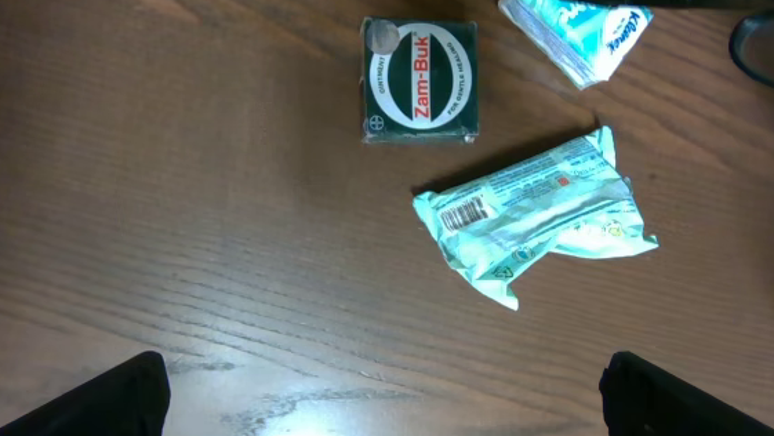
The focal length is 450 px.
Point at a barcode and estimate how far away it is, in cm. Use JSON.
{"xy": [467, 213], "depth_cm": 24.4}
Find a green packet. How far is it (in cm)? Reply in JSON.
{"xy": [549, 206], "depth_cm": 24.0}
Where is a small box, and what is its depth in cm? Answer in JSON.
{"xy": [421, 53], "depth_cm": 23.8}
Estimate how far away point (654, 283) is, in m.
0.288
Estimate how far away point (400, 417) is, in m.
0.268
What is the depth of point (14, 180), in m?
0.235
